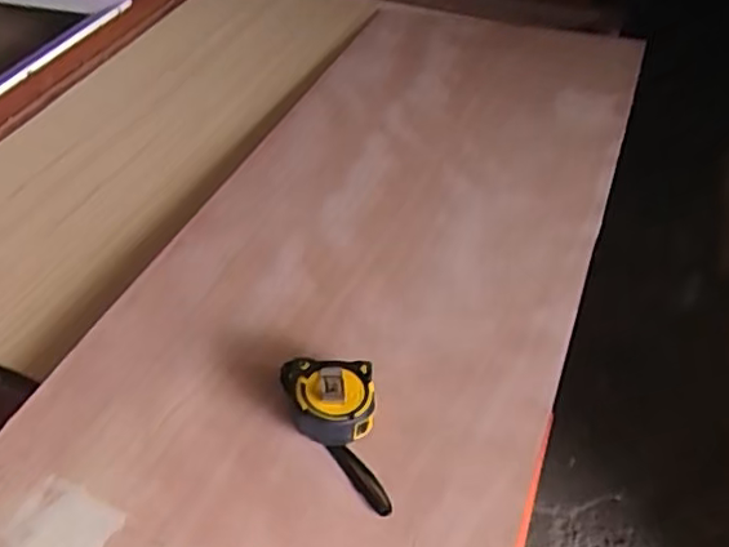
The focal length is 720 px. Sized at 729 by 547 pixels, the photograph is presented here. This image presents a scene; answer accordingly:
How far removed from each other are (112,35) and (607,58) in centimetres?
73.2

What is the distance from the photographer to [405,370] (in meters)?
0.647

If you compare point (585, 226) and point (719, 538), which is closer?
point (585, 226)

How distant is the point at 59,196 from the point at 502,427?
0.616 meters

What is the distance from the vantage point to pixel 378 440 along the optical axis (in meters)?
0.583

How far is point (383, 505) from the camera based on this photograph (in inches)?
21.51

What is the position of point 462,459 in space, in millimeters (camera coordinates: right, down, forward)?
(78, 150, 588)

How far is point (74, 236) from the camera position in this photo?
0.832m

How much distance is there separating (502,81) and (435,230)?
1.009 feet

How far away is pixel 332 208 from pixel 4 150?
45.6 centimetres

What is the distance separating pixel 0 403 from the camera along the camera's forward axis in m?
0.629

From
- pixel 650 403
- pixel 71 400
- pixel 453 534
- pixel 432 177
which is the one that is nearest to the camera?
pixel 453 534

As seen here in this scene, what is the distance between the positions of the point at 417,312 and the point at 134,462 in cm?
29.5

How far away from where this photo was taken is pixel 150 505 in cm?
53.4

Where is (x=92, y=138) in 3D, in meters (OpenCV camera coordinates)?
(-0.380, -0.189, 0.973)

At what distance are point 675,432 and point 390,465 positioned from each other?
49.25 inches

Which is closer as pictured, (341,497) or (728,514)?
(341,497)

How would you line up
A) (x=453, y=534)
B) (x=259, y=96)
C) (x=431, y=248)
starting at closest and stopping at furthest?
(x=453, y=534) → (x=431, y=248) → (x=259, y=96)

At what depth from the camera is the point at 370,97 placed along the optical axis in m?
1.002

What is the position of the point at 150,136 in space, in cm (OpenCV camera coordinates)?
(-30.1, -19.3, 98.6)

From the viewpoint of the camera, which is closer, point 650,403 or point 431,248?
point 431,248

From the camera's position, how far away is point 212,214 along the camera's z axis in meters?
0.790

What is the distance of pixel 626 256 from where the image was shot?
1715 millimetres
